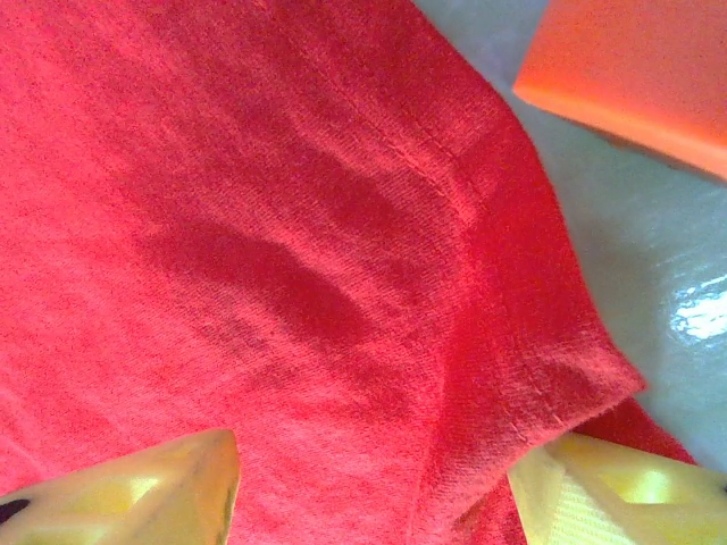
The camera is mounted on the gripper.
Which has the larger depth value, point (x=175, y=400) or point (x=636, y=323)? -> point (x=175, y=400)
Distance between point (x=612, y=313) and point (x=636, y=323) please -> 4 millimetres
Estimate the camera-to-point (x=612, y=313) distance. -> 79 millimetres
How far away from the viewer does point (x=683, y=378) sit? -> 79 millimetres
